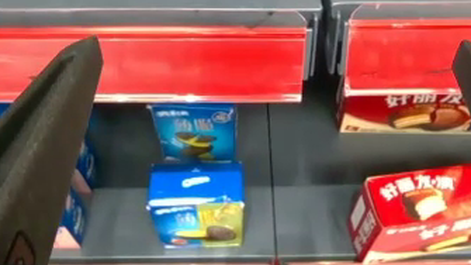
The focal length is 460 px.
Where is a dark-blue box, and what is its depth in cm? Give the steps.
Pixel: (196, 193)
Edges: (148, 206), (243, 204)
Apparent span = √((243 - 148)² + (206 - 204)²) = 95 px
True span ≈ 10.2 cm
Distance = focal length × true span / apparent span = 460 × 10.2 / 95 = 49.4 cm
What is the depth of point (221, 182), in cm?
50.3
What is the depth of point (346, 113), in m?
0.643
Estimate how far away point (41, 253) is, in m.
0.085
